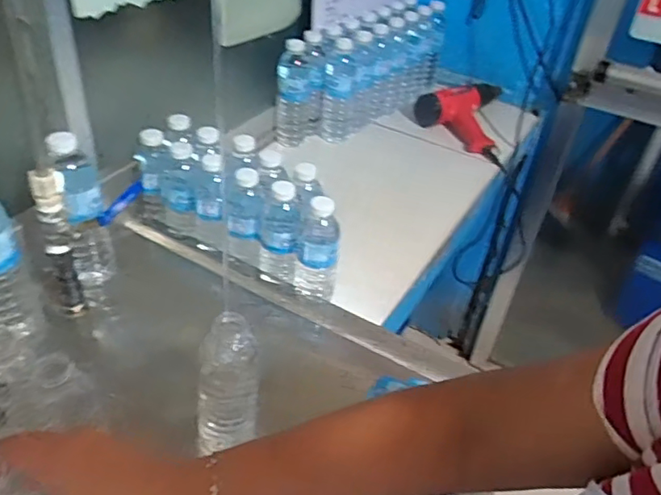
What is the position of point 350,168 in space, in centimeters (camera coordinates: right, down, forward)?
(4.2, -16.7, 119.4)

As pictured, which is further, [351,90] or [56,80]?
[351,90]

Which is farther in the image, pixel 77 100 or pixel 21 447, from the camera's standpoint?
pixel 77 100

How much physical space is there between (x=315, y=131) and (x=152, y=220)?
453mm

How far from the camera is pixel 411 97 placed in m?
1.329

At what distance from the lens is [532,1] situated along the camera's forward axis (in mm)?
1225

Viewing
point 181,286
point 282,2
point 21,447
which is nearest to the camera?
point 21,447

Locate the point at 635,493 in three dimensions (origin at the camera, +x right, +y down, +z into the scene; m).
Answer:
(0.139, 0.112, 0.262)

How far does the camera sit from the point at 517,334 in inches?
72.39

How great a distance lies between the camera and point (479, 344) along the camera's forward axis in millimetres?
1856

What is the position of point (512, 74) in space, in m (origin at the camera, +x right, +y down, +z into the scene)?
(0.429, -0.407, 1.349)

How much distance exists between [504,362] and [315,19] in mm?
1231

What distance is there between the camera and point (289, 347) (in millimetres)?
709

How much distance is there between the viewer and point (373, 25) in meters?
1.174

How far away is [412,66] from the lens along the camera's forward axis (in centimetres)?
127.6

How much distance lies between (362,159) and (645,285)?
52.84 inches

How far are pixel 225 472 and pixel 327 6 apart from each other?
98.4 centimetres

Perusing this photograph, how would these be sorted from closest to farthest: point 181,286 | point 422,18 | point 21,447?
point 21,447
point 181,286
point 422,18

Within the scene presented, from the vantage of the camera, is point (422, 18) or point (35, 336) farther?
point (422, 18)

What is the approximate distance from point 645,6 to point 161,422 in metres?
1.157

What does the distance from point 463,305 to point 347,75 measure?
0.886 m

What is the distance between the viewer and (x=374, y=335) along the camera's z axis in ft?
2.383

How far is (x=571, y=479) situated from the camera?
0.365 metres
